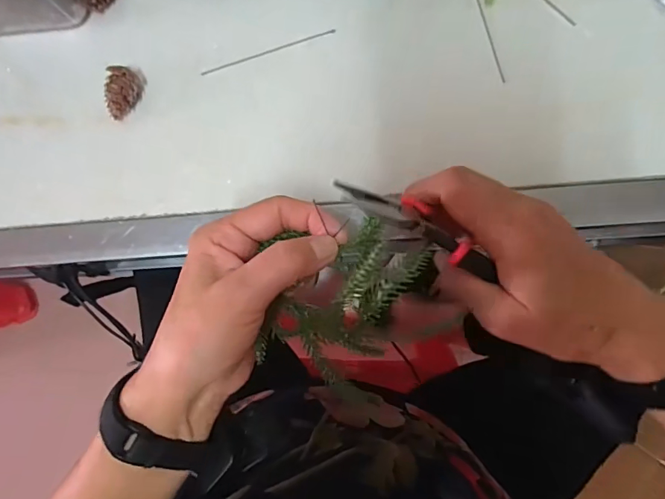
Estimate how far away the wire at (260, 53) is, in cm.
33.2
